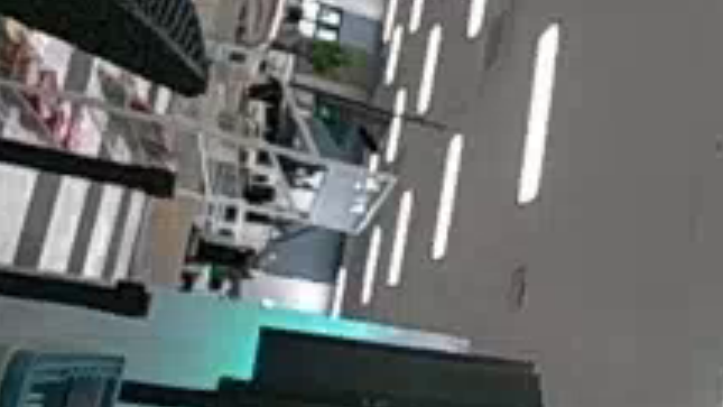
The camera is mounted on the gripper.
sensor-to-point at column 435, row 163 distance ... 7.3 m
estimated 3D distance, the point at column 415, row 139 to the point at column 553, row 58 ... 3.3 m
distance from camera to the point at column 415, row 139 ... 8.0 m
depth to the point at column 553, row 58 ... 4.9 m
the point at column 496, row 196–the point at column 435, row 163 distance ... 2.0 m
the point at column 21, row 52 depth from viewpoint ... 2.1 m
